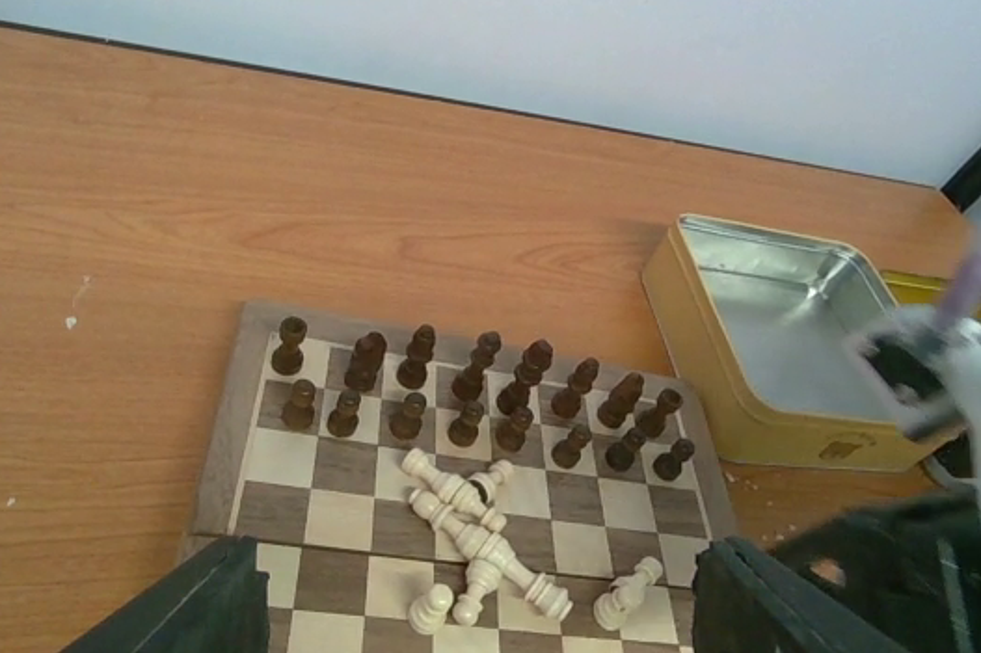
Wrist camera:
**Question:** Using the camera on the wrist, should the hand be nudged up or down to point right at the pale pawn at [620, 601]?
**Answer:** Down

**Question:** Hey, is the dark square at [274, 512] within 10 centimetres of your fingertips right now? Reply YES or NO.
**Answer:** NO

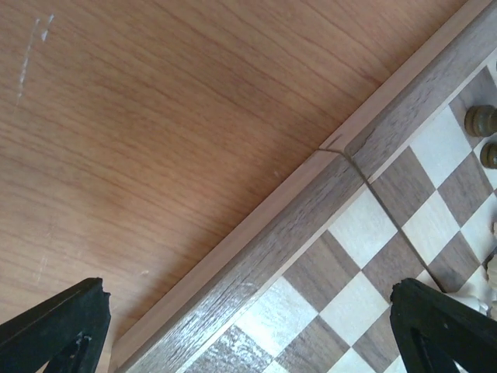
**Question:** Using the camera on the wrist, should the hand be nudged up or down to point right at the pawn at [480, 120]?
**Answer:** Up

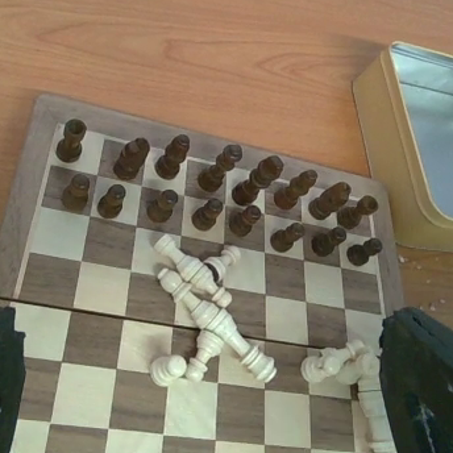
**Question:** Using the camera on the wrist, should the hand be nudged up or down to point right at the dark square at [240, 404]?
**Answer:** Down

